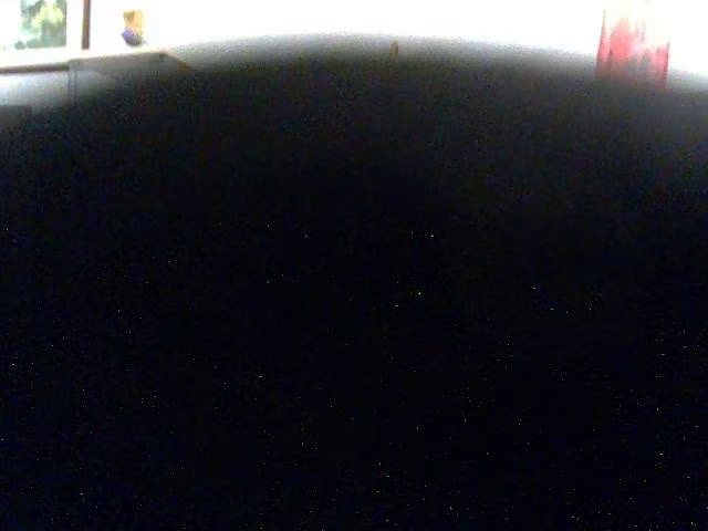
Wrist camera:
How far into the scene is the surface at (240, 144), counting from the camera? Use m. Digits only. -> 0.131
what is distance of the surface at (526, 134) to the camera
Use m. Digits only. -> 0.112
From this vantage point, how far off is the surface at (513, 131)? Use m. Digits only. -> 0.113
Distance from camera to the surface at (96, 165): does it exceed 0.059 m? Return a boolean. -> True
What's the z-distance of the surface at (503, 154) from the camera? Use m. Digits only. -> 0.111
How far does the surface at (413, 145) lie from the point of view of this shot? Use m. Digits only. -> 0.115
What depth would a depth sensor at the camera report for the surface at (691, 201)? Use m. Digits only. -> 0.101
